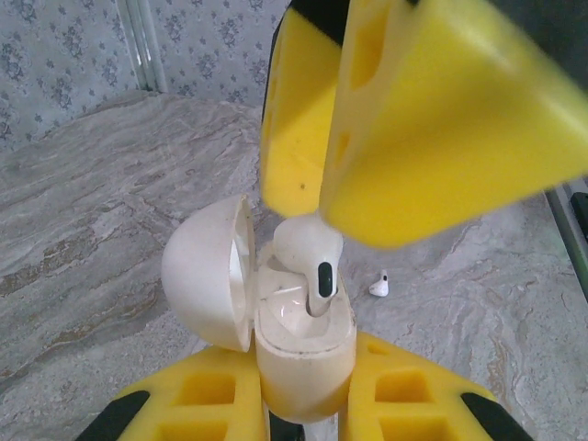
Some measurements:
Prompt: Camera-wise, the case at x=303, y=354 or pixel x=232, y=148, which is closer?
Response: The closer one is the case at x=303, y=354.

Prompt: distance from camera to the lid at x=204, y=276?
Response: 0.067m.

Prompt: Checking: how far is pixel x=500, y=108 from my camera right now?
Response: 0.042m.

